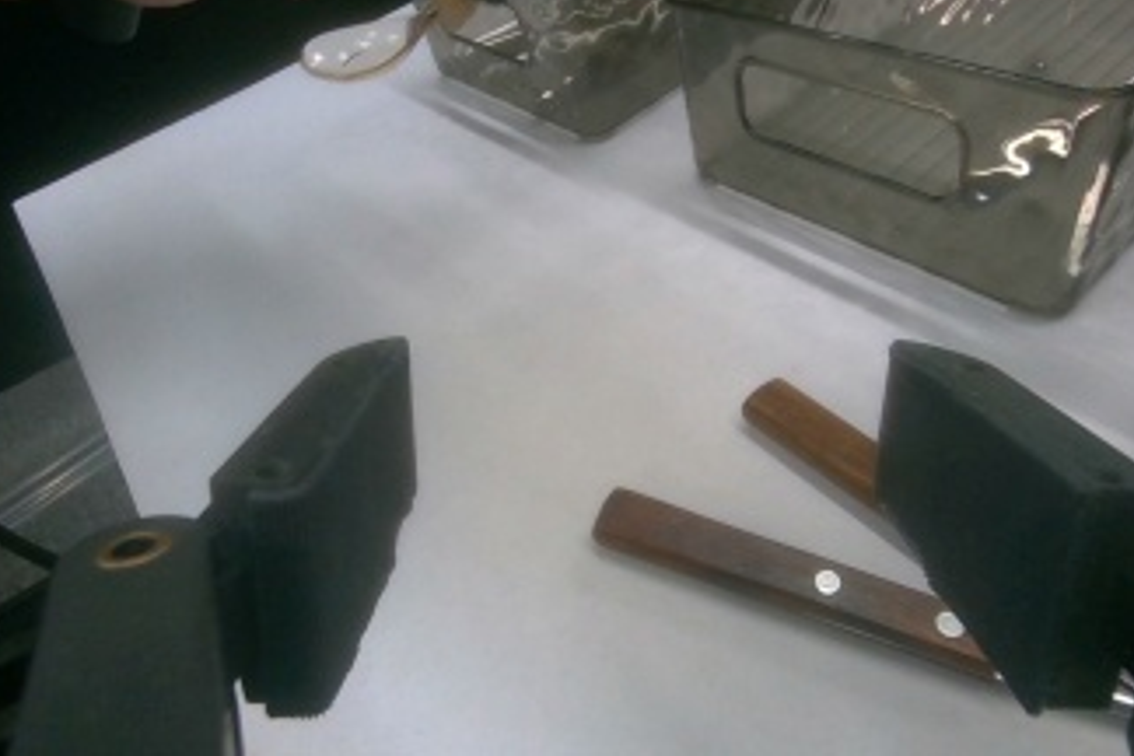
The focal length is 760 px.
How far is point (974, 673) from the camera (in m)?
0.16
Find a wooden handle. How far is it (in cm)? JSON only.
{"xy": [652, 530], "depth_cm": 19.9}
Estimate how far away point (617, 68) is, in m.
0.34
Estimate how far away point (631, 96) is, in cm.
35.4
